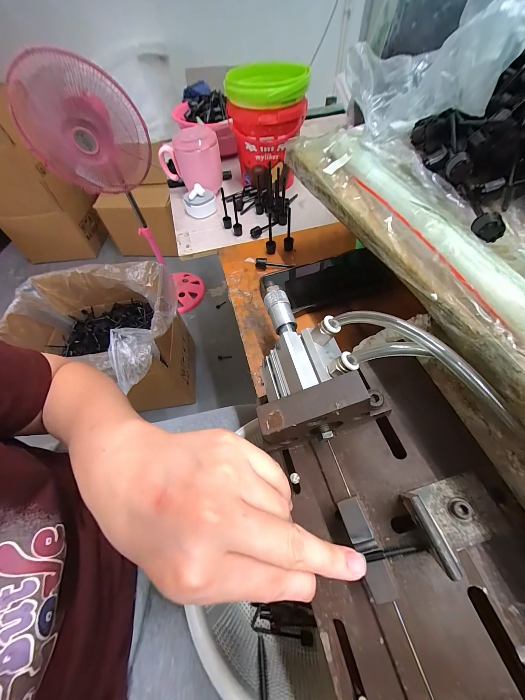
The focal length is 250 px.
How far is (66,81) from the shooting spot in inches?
26.60

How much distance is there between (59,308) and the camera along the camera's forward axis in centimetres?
89.4

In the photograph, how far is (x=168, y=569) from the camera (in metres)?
0.098

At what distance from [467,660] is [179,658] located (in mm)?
308

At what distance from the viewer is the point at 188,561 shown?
9.7 cm

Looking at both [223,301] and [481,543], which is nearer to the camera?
[481,543]

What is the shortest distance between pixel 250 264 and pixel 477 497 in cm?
34.8

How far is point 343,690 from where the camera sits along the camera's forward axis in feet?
0.483

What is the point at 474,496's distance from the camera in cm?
15.9

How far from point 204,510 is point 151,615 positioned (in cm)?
34.7

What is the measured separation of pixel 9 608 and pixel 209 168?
588 millimetres

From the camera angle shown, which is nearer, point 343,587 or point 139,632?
point 343,587

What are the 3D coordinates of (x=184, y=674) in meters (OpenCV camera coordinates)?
(-0.085, 0.356, 0.274)

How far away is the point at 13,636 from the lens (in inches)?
6.22

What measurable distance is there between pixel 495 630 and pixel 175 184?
2.254ft

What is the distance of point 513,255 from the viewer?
165 mm

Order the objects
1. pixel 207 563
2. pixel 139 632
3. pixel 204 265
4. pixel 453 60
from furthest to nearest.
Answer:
pixel 204 265
pixel 139 632
pixel 453 60
pixel 207 563

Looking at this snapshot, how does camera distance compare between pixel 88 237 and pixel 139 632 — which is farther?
pixel 88 237

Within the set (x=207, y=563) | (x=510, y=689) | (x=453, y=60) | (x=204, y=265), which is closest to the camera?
(x=207, y=563)

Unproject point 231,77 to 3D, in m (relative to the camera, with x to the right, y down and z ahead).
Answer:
(-0.045, -0.395, 0.363)

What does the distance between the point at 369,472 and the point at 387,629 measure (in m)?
0.085

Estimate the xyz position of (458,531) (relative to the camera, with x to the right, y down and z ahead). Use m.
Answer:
(0.122, 0.113, 0.155)

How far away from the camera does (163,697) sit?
10.07 inches
